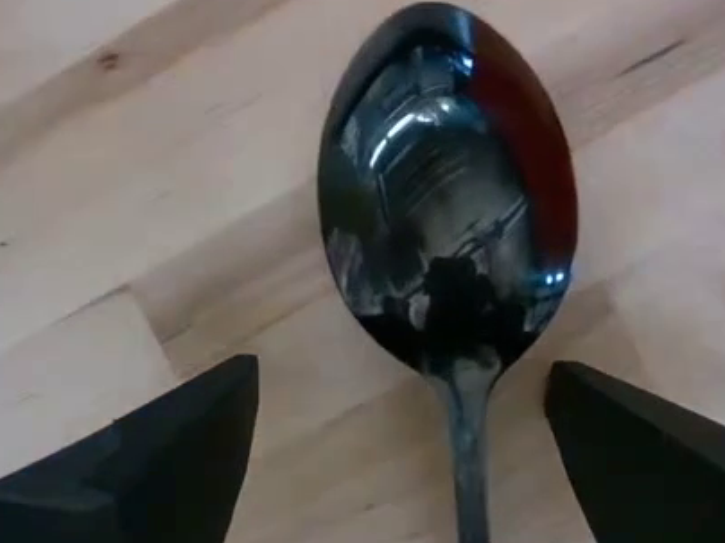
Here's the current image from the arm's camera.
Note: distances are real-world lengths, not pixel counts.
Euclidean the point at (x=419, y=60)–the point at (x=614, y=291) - 2 inches
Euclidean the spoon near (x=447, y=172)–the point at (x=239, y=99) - 2 inches
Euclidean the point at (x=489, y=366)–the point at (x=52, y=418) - 4 inches
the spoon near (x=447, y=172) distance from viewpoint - 4 inches
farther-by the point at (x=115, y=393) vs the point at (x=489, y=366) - 1 inch
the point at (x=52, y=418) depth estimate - 5 inches
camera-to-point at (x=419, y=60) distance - 4 inches
